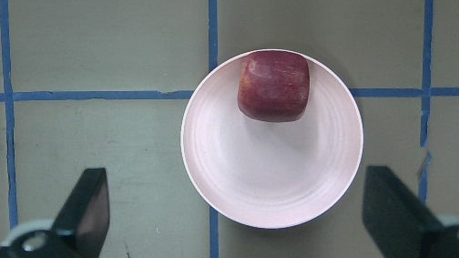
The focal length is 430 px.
- Nearer to the end effector: the apple or the plate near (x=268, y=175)? Answer in JSON.
- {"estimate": "apple"}
